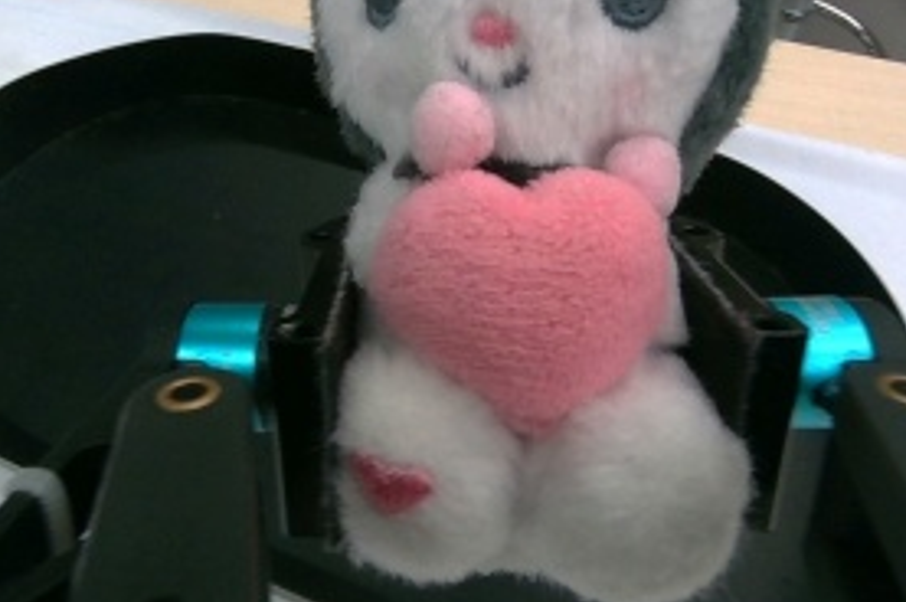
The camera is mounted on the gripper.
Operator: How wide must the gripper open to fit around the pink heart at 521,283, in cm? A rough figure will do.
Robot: That'd be about 3 cm.
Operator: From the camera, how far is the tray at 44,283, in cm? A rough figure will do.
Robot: Depth: 23 cm.
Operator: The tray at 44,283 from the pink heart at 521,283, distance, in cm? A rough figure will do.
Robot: My estimate is 21 cm.
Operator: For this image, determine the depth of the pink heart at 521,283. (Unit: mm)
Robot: Estimated at 69 mm.
